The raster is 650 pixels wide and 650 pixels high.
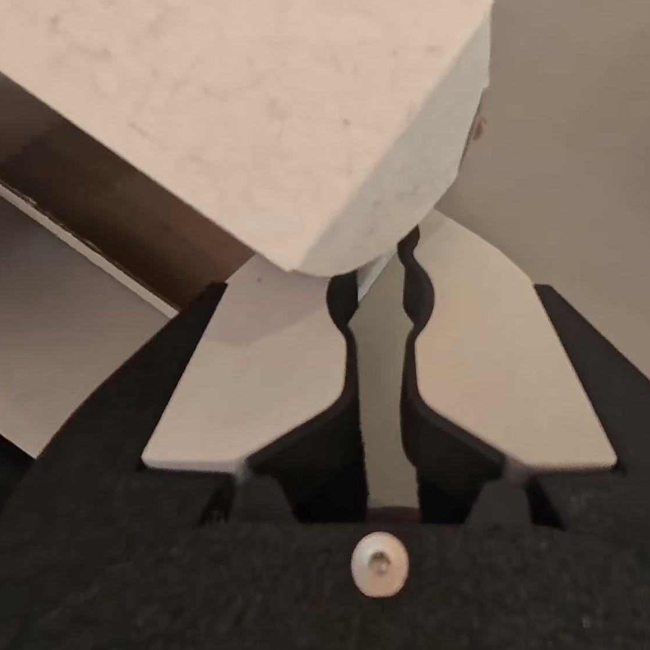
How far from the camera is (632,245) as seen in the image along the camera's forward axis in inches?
8.23

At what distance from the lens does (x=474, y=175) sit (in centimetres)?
21.5

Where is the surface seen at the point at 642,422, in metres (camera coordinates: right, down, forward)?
(0.047, 0.013, 0.066)

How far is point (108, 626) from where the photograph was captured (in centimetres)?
5.4

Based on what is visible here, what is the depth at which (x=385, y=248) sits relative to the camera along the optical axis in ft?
0.273

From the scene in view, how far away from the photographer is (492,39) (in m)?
0.239

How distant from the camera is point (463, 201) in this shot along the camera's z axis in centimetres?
21.1

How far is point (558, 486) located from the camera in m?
0.062

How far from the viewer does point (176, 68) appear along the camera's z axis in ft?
0.212

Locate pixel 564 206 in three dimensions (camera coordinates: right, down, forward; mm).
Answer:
(122, -61, 213)

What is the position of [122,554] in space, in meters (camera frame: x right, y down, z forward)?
(-0.022, 0.024, 0.063)

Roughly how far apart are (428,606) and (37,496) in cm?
5.0

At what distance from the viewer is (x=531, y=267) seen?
0.204 metres
